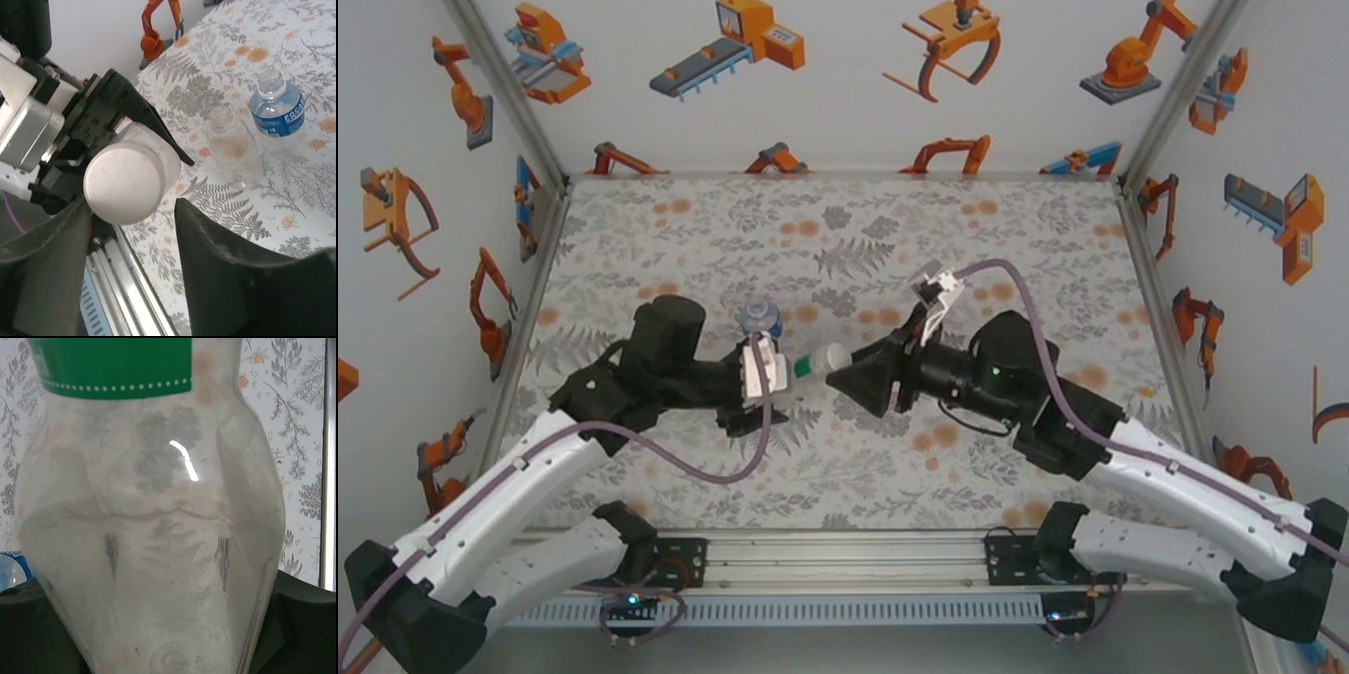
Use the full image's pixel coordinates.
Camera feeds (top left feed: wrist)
**Question:** How far do I shift left or right to line up with the blue-labelled bottle near (275,112), in cm?
**Answer:** Right by 17.5 centimeters.

**Question:** Quick check: fingertips to the plain bottle near (229,150), along the approach axis, how far, in cm?
**Answer:** Roughly 17.2 centimeters.

**Question:** Right or left: which way to slide the gripper toward the plain bottle near (229,150)?
**Answer:** Right.

**Question:** Need depth of the blue-labelled bottle near (275,112) from the camera. Answer in cm.
**Answer:** Roughly 34.2 centimeters.

**Question:** Please estimate the fingertips' distance from the white cap near (125,183). Answer in cm.
**Answer:** Roughly 2.2 centimeters.

